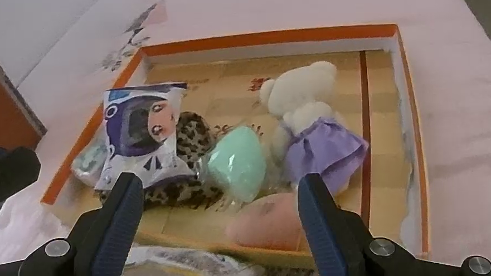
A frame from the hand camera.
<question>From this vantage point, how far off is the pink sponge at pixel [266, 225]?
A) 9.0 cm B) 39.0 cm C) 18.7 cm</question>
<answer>C)</answer>
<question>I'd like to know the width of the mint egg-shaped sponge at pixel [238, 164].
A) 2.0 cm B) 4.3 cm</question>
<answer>B)</answer>
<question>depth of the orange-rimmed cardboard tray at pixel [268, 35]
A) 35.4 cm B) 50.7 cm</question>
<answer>A)</answer>
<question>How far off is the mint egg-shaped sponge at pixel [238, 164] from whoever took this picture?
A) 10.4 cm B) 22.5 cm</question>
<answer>B)</answer>
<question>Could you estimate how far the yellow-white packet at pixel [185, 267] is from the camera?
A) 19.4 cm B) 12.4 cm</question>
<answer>B)</answer>
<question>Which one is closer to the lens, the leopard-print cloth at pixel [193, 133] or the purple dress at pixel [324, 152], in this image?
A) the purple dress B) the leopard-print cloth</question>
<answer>A)</answer>
